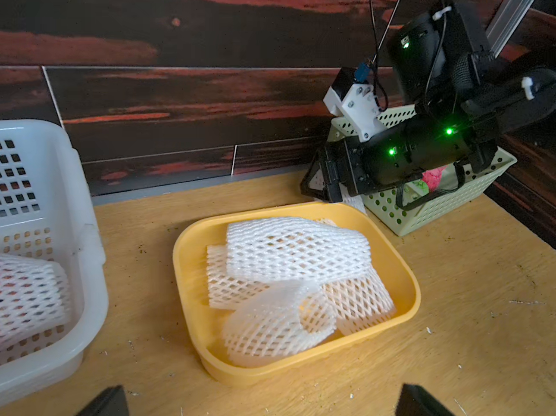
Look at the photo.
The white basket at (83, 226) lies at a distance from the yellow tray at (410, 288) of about 315 millimetres.
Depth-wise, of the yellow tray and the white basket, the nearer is the white basket.
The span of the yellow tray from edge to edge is 164 millimetres.
